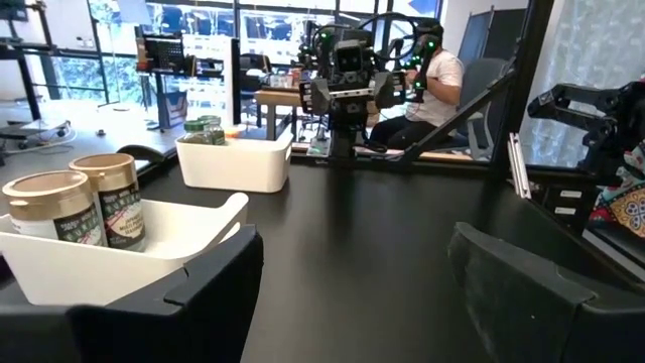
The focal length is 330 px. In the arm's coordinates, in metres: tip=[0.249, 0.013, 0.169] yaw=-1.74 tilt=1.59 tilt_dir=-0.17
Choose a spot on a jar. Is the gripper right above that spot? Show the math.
Jar: pixel (52, 211)
Going straight down, the gripper lands: below the picture
Gap right in the picture ≈ -0.243 m
Gap up in the picture ≈ 0.156 m
Picture right, in the arm's axes = (cos(yaw), sin(yaw)) = (cos(-1.74), sin(-1.74)) = (-0.168, -0.986)
Picture up, in the arm's axes = (-sin(yaw), cos(yaw)) = (0.986, -0.168)
Move = gap right × picture right + gap up × picture up = -0.243 × (-0.168, -0.986) + 0.156 × (0.986, -0.168) = (0.195, 0.213) m
New position = tip + move = (0.249, 0.013) + (0.195, 0.213) = (0.444, 0.226) m
Length of the move = √(0.195² + 0.213²) = 0.289 m
Lined up (within 0.02 m)? 0.289 ≥ 0.02, so no
